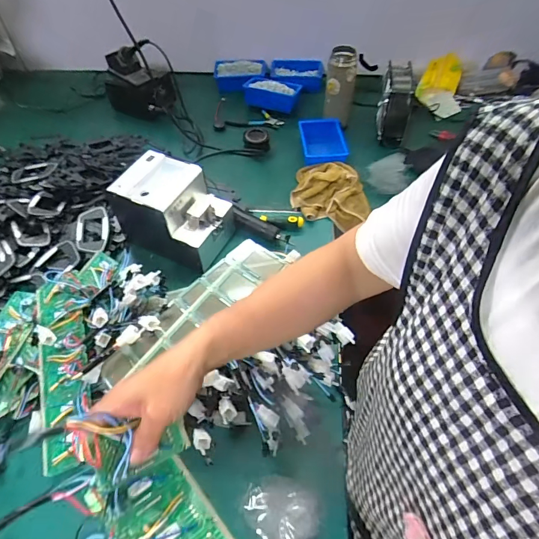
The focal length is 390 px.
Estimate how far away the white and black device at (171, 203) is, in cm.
72.7
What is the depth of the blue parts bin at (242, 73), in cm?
113.9
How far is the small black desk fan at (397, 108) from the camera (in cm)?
96.3
